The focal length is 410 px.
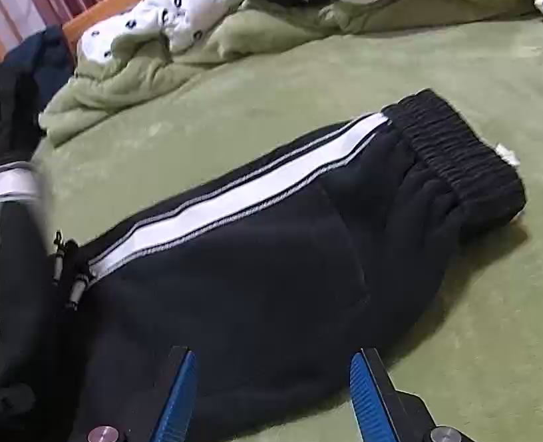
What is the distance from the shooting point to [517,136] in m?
0.327

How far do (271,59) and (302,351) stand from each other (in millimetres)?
611

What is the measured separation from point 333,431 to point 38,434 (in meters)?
0.195

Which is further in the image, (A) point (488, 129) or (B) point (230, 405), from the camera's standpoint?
(A) point (488, 129)

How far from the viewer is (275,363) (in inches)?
9.50

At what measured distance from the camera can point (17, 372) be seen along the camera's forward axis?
0.216 m

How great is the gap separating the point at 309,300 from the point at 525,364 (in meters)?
0.143

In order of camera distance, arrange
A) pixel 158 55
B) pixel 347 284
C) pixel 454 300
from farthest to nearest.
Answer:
pixel 158 55 > pixel 347 284 > pixel 454 300

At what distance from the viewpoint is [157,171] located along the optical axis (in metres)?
0.543

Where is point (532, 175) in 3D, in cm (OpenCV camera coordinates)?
(21.1, -4.1, 28.5)

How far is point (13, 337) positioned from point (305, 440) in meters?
0.198

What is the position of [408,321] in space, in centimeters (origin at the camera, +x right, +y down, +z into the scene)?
(7.7, 5.5, 21.6)

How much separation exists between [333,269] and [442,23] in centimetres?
55.1

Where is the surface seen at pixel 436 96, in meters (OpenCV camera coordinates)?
(0.133, -0.103, 0.305)

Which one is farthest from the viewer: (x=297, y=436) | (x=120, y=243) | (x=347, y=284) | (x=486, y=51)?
(x=486, y=51)

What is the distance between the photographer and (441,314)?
23.3 centimetres

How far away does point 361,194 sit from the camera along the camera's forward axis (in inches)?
11.92

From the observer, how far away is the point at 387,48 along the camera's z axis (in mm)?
582

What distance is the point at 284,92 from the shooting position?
1.897 ft

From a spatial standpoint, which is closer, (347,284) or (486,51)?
(347,284)

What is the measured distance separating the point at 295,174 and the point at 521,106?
0.251 meters

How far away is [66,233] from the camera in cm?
52.0

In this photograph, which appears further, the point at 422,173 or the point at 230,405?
the point at 422,173
